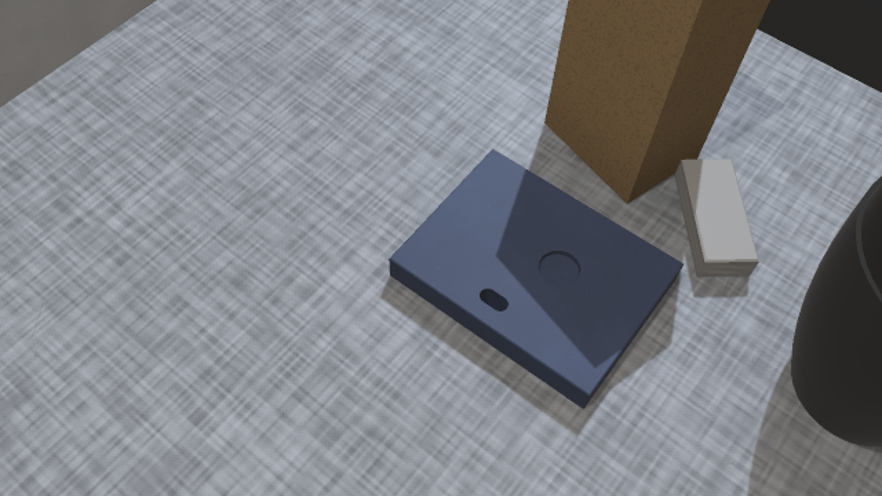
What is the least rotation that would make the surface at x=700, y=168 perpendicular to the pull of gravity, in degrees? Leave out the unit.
0

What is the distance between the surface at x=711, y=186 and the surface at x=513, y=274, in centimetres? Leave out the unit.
9.9

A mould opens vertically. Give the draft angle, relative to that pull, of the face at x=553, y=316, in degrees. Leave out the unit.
90

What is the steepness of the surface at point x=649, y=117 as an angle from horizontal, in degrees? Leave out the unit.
89

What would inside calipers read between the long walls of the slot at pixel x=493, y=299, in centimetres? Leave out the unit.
0.7

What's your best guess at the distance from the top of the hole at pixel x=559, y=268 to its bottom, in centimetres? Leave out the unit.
0.3

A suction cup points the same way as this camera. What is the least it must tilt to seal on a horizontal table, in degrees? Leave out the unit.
32

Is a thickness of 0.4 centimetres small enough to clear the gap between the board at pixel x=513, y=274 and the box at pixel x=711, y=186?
yes

